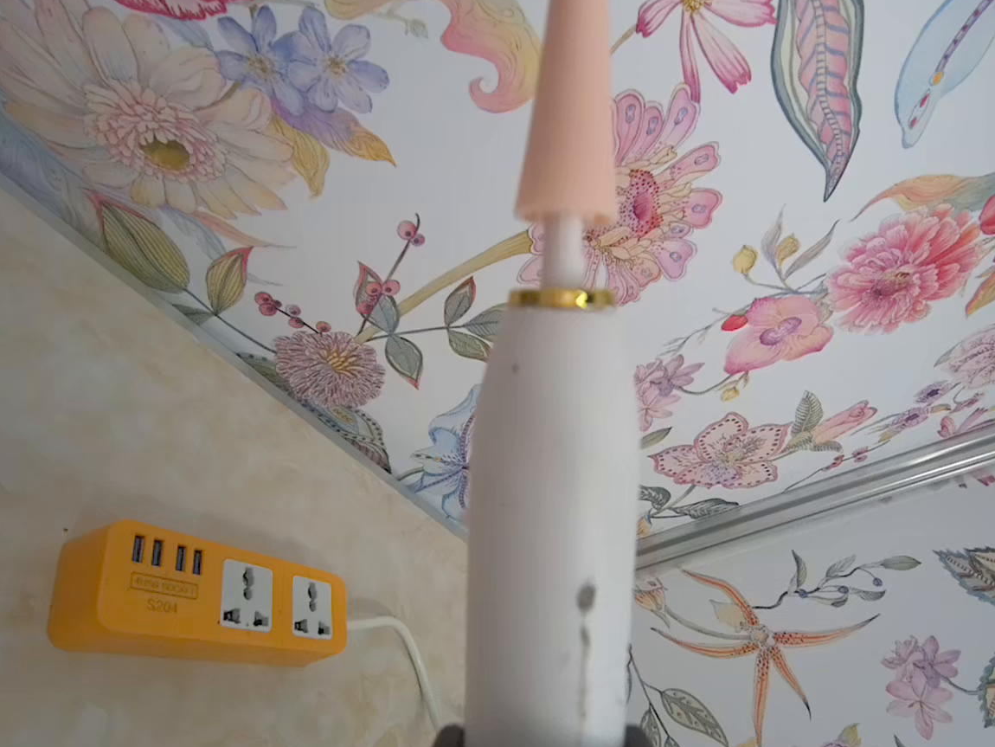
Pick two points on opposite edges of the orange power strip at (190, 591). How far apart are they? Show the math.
True size ~ 15.7 cm
Edges: (56, 582), (346, 602)
Size in pixels = sqrt((346 - 56)**2 + (602 - 582)**2) = 291 px
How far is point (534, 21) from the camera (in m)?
0.300
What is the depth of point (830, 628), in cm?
68.7
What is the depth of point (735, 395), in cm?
57.8
